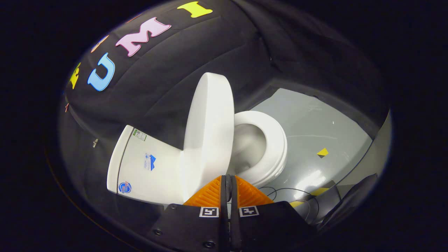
what is distance of the white tank at x=147, y=164 to the camera
Report lengths in centimeters.
34.1 cm from the camera.
Distance, the spot at pixel x=176, y=144 to the white tank at x=147, y=164 (centimeters)?
Straight line: 80.8 cm.
Which is at less depth: the spot at pixel x=211, y=50 or the spot at pixel x=216, y=68?
The nearer one is the spot at pixel x=211, y=50.
Distance, the spot at pixel x=137, y=169 to the spot at pixel x=261, y=92 (centimeters)?
~125.4 cm
Does the gap between the lens and the spot at pixel x=137, y=169 exceed 14 cm? Return a boolean.
true
